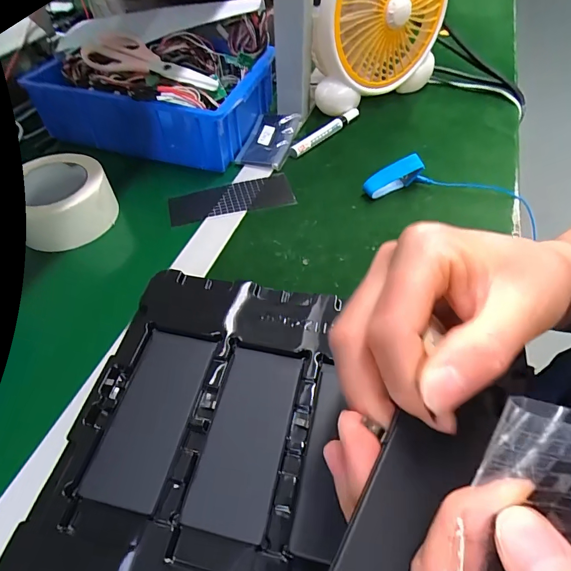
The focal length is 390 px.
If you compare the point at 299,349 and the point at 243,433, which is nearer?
the point at 243,433

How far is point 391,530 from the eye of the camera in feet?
0.430

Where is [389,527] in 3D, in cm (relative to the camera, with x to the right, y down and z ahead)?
(3.5, 8.1, 13.1)

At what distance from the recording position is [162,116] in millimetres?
467

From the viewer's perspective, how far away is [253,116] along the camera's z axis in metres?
0.572

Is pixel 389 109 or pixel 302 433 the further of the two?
pixel 389 109

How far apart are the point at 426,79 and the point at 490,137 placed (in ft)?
0.538

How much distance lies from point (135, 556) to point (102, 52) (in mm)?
566

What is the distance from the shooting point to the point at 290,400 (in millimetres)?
256

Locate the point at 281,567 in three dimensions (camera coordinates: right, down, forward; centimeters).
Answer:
(-0.2, 14.3, 20.1)

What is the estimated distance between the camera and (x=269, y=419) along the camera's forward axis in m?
0.250

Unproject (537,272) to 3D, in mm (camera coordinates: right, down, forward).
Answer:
(101, -5, 159)

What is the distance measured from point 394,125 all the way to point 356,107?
6.3 centimetres

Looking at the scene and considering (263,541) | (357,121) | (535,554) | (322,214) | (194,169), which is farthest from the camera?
(357,121)

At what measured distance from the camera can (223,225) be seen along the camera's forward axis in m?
0.453

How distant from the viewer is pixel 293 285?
0.391 m

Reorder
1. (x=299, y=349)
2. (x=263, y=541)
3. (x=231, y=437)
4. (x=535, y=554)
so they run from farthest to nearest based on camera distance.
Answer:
(x=299, y=349), (x=231, y=437), (x=263, y=541), (x=535, y=554)

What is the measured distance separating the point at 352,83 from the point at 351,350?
511 millimetres

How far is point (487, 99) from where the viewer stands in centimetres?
62.0

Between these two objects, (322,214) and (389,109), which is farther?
(389,109)

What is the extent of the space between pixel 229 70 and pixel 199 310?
1.201 feet

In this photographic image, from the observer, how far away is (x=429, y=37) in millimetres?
578

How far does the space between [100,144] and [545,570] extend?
0.595 metres
